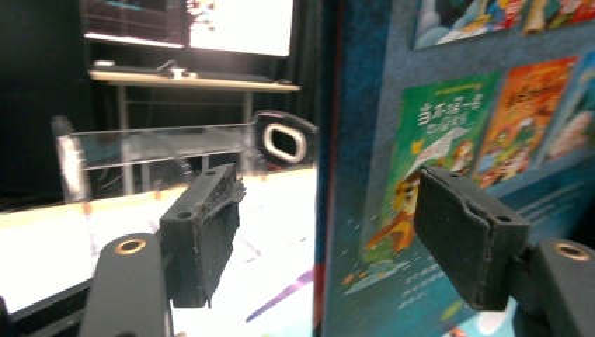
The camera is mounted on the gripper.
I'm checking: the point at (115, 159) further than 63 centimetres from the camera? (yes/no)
No.
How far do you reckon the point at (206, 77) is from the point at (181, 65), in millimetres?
299 millimetres.
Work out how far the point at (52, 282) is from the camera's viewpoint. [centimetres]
28.6 centimetres.
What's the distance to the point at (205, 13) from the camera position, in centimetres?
167.3 centimetres.
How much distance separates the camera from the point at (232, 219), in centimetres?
9.2 centimetres.
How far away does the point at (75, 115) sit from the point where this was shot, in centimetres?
138.0 centimetres.
